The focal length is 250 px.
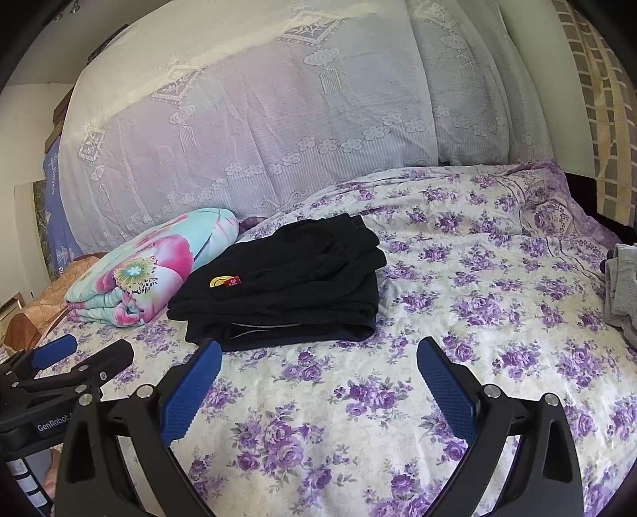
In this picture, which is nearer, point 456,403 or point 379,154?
point 456,403

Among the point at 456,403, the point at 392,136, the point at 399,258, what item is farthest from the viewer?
the point at 392,136

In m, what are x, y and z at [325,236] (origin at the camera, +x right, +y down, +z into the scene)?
(0.008, -0.049, 0.344)

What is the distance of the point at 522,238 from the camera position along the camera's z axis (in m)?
0.371

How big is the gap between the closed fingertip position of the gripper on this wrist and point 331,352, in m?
0.132

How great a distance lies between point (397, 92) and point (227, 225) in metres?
0.571

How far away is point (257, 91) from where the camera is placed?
0.528 m

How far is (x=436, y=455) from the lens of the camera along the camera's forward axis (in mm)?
123

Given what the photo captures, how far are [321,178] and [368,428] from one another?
570 mm

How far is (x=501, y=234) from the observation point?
40.1cm

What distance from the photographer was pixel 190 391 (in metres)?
0.077

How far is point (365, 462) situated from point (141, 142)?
0.950m

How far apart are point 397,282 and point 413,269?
54mm

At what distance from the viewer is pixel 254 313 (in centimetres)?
27.6

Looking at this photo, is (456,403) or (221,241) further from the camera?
(221,241)

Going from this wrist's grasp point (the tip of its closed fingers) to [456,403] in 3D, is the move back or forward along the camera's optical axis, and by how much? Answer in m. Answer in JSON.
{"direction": "back", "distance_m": 0.060}

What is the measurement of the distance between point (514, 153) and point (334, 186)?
1.855 feet

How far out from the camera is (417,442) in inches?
5.40

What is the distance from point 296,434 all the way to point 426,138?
63.7 centimetres

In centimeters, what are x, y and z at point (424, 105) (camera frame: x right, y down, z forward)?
(25.9, -41.0, 46.3)

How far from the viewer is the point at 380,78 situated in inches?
18.01

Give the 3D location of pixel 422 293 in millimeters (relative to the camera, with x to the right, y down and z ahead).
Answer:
(145, 32, 325)

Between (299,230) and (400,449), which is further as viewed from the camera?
(299,230)

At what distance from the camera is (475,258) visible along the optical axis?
0.384 m

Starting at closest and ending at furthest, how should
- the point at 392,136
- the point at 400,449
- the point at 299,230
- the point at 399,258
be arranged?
1. the point at 400,449
2. the point at 299,230
3. the point at 399,258
4. the point at 392,136

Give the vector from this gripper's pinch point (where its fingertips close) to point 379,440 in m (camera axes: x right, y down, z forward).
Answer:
(0.043, 0.090, 0.018)

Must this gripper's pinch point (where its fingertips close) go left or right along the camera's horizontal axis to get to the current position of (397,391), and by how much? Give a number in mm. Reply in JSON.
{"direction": "right", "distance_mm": 67}
